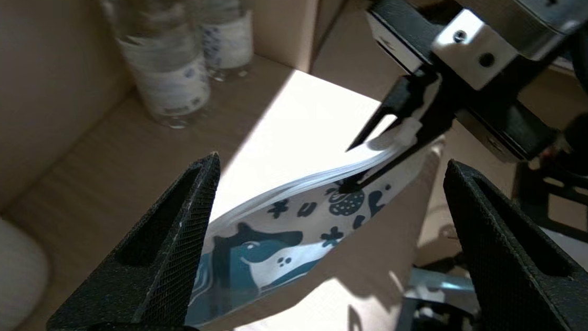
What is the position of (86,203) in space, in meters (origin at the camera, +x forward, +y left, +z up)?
(0.313, 0.186, -0.034)

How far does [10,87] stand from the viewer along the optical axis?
28.2cm

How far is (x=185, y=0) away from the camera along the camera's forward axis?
285 millimetres

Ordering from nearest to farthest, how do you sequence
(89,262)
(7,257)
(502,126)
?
(502,126) → (7,257) → (89,262)

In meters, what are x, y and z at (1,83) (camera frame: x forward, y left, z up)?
(0.276, 0.227, 0.063)

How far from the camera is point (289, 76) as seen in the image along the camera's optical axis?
16.59 inches

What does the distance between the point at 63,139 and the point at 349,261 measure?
0.966 ft

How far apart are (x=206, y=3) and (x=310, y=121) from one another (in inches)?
6.16

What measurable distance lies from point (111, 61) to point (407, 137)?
30.4cm

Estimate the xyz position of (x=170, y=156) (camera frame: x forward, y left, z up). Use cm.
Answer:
(34.9, 12.3, 0.9)

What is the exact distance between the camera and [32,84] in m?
0.295

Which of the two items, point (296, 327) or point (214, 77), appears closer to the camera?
point (296, 327)

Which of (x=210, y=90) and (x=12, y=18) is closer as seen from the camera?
(x=12, y=18)

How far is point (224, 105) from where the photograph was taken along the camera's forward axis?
389 millimetres

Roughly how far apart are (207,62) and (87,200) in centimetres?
18.8

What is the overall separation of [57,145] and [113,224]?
10.2 centimetres

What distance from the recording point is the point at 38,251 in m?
0.272

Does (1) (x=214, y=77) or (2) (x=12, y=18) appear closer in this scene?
(2) (x=12, y=18)

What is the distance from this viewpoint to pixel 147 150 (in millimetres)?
350

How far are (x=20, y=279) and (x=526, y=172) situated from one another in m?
0.643

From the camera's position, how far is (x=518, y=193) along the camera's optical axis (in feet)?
1.703

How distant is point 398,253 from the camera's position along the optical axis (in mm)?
314

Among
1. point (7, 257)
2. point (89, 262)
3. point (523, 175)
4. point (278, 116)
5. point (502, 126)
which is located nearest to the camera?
point (502, 126)
